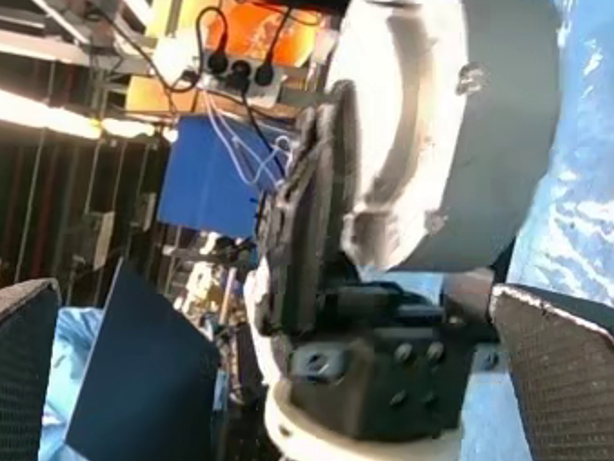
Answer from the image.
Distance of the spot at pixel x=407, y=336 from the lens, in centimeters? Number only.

19.3

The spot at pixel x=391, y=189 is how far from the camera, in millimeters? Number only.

161

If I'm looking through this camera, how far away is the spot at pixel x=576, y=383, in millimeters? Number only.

87

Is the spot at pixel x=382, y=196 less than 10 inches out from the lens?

yes

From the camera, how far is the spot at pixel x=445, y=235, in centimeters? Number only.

14.9

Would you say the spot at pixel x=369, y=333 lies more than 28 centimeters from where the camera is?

no

